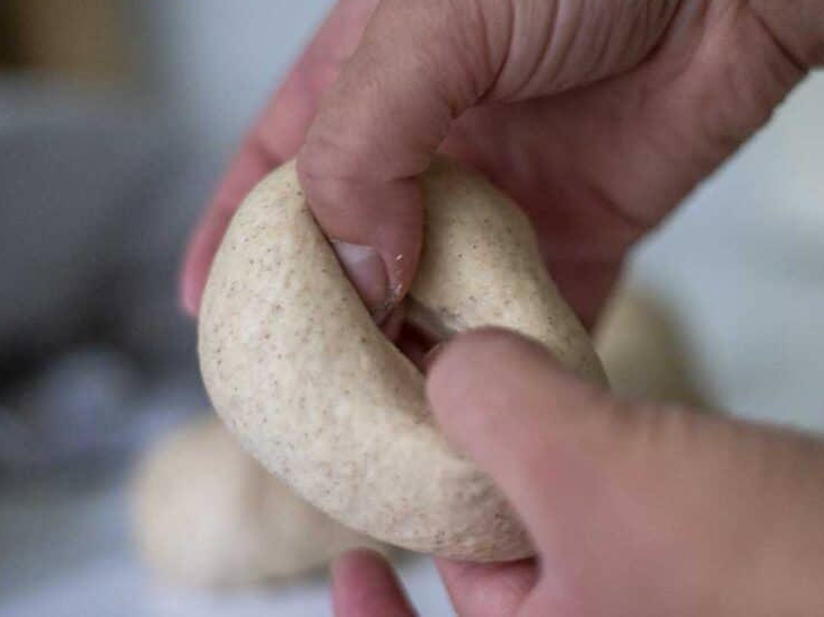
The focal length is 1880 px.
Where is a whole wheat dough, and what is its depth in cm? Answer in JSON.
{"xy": [361, 378], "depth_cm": 39.4}
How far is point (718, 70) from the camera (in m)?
0.479
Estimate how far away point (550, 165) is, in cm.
50.2
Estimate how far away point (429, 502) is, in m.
0.387
